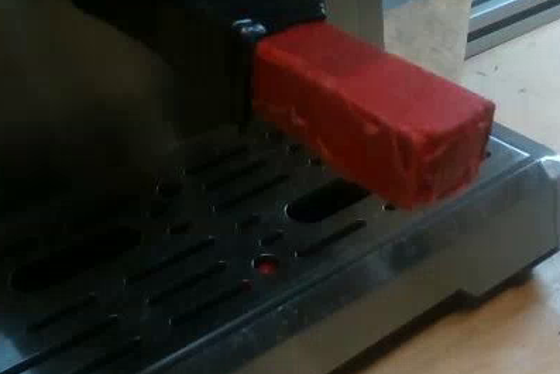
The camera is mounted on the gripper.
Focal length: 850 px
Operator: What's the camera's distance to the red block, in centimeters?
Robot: 15 centimeters
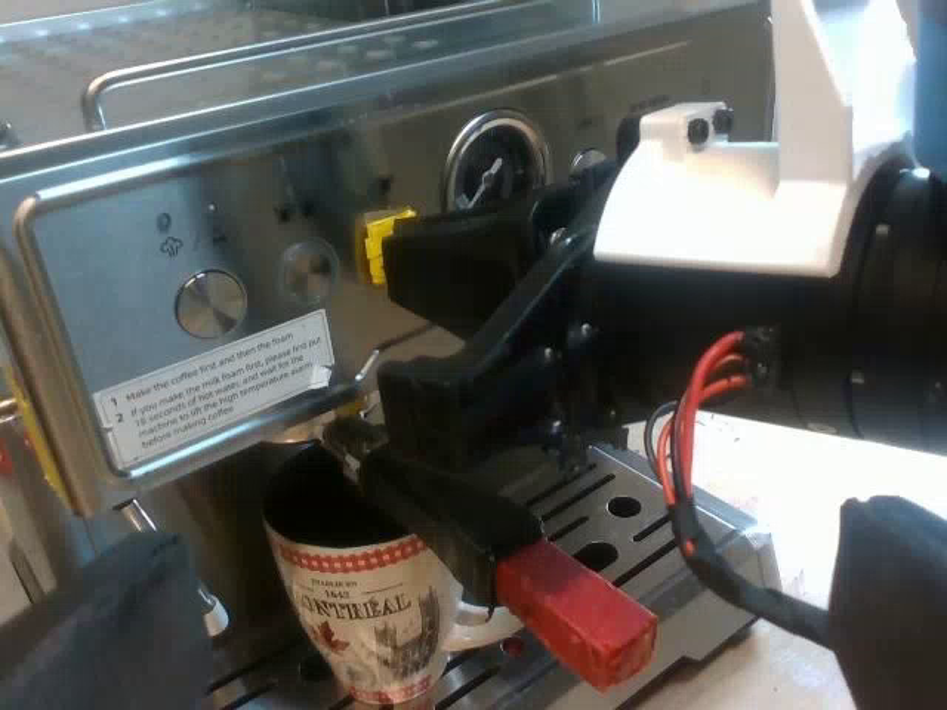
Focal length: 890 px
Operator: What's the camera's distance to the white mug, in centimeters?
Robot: 34 centimeters
